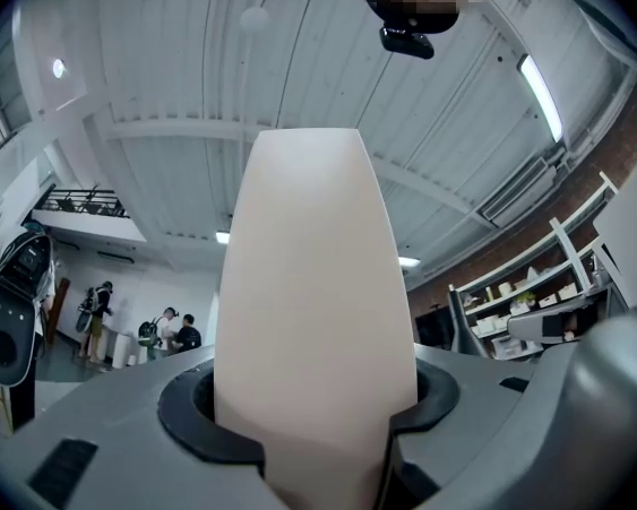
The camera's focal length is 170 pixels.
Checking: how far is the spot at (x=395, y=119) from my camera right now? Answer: 1354 millimetres or so.
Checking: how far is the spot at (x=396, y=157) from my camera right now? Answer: 1720 millimetres or so.
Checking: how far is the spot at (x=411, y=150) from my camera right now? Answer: 1633 millimetres or so.
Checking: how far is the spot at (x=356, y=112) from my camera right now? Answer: 1319 millimetres or so.
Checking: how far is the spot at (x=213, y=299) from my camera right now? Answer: 3359 millimetres or so.
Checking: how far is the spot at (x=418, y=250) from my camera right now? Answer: 3375 millimetres or so.
